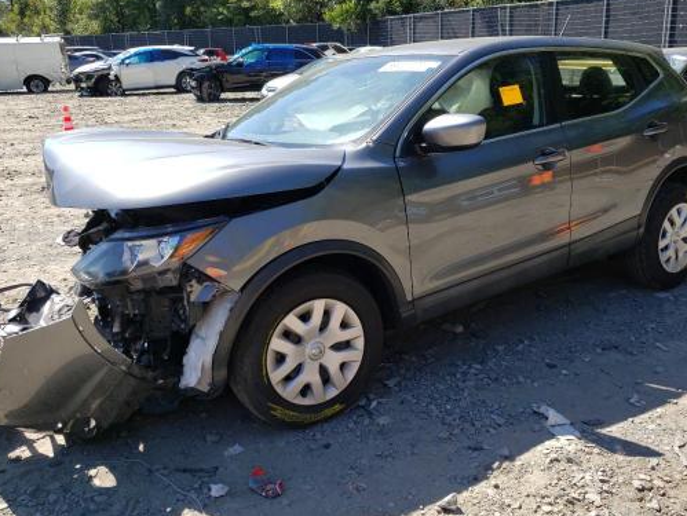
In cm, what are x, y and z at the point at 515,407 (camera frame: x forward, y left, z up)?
(351, -86, -75)

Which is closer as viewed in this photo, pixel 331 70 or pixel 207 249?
pixel 207 249

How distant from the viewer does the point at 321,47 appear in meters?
27.2

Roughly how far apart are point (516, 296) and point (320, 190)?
2250mm

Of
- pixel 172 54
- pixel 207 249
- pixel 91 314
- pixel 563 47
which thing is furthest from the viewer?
pixel 172 54

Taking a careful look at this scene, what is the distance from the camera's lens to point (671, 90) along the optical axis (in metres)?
4.77

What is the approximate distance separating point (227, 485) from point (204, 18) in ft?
207

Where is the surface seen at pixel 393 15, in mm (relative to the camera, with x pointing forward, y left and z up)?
(35981, -2569, 12570)

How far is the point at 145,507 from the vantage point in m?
2.92

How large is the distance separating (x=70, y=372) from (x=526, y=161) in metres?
2.52

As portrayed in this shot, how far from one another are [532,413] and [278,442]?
4.07 ft

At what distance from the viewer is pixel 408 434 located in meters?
3.33

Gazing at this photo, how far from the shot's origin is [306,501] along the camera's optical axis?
9.56ft

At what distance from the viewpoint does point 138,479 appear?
3.09 metres

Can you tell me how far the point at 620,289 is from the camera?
16.4 ft

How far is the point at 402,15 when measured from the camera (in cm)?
3374

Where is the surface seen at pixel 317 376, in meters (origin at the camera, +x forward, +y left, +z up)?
(3.31, 0.12, -0.55)

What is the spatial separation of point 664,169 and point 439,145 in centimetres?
215

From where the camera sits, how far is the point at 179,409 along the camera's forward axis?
11.9 ft

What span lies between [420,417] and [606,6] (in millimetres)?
21157

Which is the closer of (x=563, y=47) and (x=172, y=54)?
(x=563, y=47)

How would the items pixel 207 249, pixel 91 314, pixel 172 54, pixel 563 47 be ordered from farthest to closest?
pixel 172 54 > pixel 563 47 > pixel 91 314 > pixel 207 249

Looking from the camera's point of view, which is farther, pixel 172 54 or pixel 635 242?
pixel 172 54
